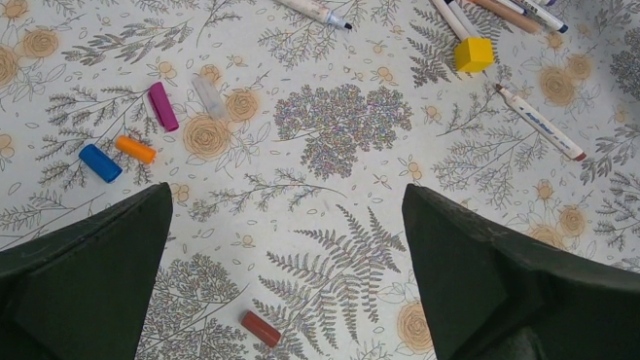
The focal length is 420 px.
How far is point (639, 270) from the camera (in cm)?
39.8
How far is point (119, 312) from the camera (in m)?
0.11
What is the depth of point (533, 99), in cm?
42.9
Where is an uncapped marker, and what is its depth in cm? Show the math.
Location: (542, 121)
Edges: (496, 85), (582, 159)
Span in pixels = sqrt((582 - 496)^2 + (159 - 85)^2) = 113 px
Actual span: about 11.2 cm
Depth = focal length * actual span / span in pixels = 420 * 11.2 / 113 = 41.6 cm
